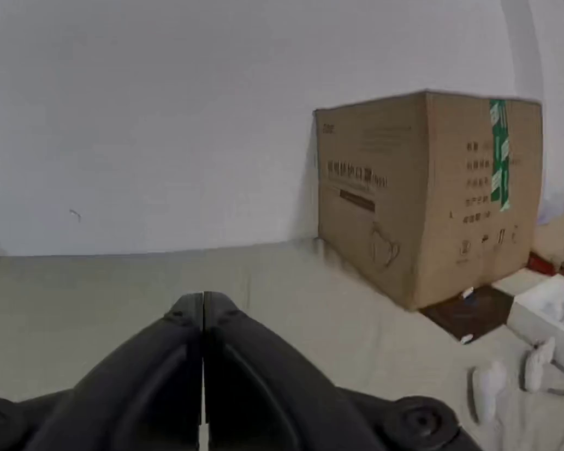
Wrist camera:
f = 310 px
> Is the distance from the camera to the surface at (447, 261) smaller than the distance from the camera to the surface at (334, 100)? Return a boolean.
True
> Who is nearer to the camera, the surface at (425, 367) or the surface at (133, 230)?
The surface at (425, 367)
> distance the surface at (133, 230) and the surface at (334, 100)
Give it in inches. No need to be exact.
Approx. 36 in
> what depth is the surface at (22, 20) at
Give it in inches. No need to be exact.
Approx. 26 in
